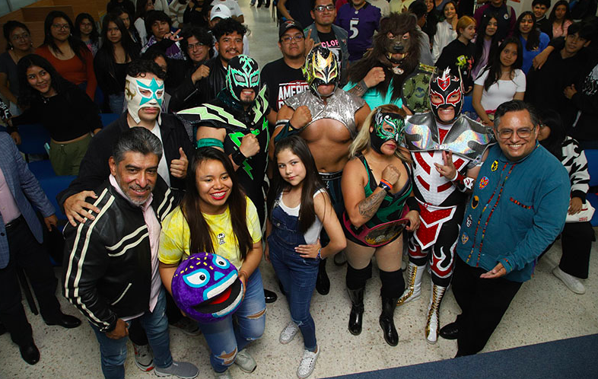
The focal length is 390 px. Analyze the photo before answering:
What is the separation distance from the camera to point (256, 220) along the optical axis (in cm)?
219

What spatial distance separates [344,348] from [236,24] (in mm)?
2758

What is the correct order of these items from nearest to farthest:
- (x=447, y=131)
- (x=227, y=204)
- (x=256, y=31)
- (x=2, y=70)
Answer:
(x=227, y=204) → (x=447, y=131) → (x=2, y=70) → (x=256, y=31)

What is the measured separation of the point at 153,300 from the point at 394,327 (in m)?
1.69

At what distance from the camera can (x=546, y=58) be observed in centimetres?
438

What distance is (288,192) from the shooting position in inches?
90.7

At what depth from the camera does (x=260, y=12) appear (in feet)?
48.2

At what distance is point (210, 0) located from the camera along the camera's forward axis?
6145 mm

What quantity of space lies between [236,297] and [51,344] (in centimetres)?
181

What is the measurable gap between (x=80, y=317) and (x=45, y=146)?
1.71 meters

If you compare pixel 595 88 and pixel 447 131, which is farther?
pixel 595 88

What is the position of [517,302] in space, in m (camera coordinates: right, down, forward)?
(1.76, 0.91, 3.12)

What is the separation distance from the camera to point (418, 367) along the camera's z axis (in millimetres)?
1325

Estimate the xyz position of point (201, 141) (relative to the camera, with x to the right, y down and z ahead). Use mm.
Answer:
(-613, -300, 2443)

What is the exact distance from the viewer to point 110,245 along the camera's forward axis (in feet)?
5.94

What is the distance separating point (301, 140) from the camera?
220 cm

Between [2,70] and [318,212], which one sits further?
[2,70]

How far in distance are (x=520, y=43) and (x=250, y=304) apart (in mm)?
3471

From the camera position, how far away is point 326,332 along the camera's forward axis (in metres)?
2.85

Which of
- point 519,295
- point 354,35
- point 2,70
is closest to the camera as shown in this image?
point 519,295

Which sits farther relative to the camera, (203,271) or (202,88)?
(202,88)

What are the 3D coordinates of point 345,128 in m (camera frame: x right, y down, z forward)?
(0.33, -0.44, 2.76)

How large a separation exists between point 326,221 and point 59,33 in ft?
12.4
